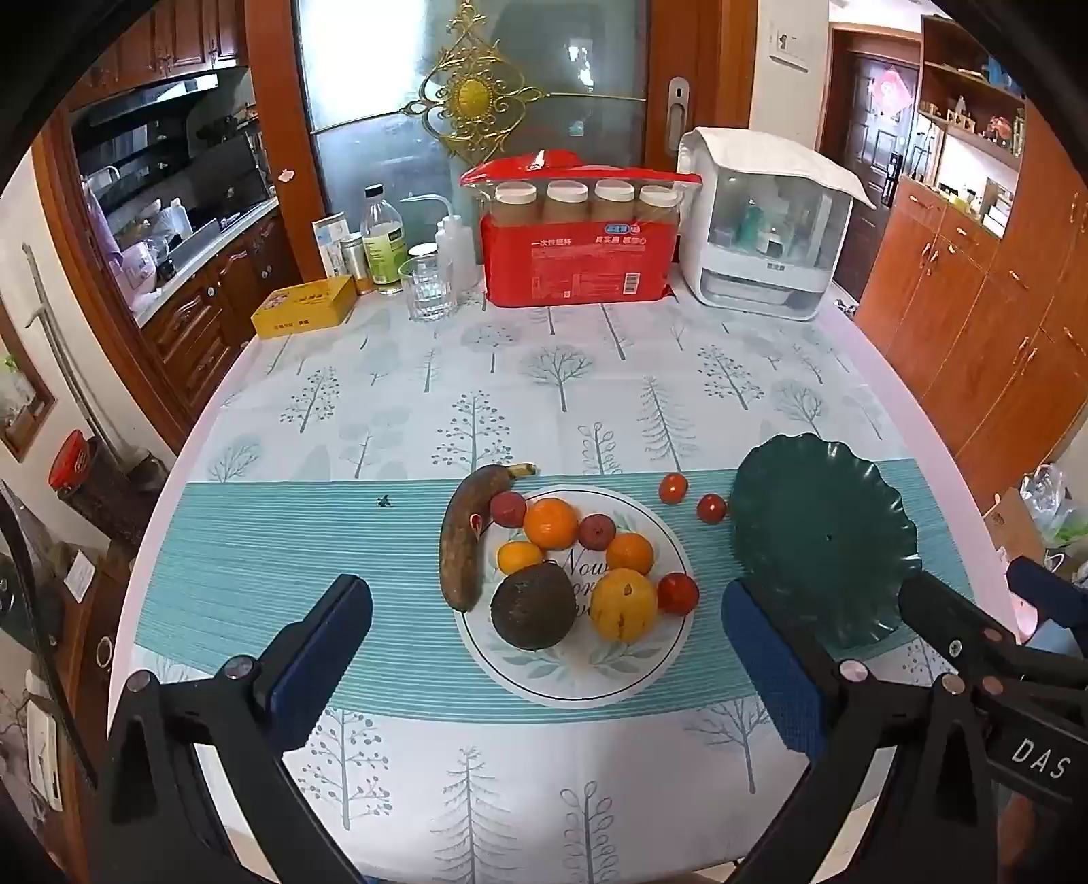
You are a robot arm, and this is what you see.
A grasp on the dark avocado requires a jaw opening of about 61 millimetres.
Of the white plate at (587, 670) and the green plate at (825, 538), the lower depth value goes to the white plate.
